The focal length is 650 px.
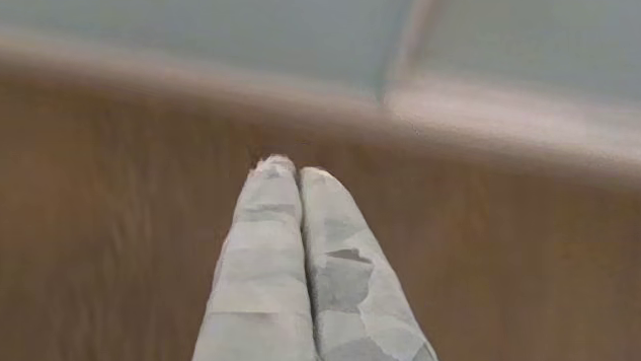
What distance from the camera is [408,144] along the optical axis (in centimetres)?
81.4

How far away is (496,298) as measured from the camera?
0.856m

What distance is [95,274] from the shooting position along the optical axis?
0.815 meters

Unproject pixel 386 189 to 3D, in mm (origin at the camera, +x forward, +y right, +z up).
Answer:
(886, 84, -13)

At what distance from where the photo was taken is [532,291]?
2.834ft

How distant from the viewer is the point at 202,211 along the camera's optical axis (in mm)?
854

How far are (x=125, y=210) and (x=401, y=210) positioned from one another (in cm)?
36.8

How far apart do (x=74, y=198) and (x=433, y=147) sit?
471 mm

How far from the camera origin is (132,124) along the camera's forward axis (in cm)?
88.2

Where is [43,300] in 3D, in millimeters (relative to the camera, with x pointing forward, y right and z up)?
(797, -360, -155)

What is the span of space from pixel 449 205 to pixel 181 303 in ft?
1.225

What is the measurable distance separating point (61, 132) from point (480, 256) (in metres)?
0.590

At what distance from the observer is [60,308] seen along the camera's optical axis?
796 mm

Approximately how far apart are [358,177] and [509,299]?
247 millimetres

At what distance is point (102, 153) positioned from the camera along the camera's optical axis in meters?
0.868

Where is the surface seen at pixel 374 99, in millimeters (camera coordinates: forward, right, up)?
(707, 53, 84)

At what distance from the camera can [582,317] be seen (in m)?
0.861
